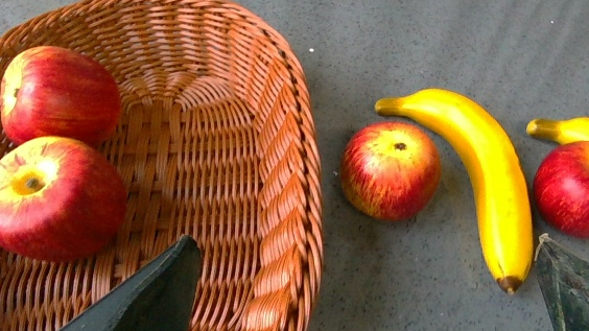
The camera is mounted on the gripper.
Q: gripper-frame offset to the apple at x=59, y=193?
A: left by 149 mm; down by 53 mm; forward by 103 mm
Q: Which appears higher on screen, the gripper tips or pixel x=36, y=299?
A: the gripper tips
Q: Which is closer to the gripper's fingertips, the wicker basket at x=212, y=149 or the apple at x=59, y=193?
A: the apple
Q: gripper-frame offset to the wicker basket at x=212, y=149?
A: left by 95 mm; down by 79 mm; forward by 201 mm
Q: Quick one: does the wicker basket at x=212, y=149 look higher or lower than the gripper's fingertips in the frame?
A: higher
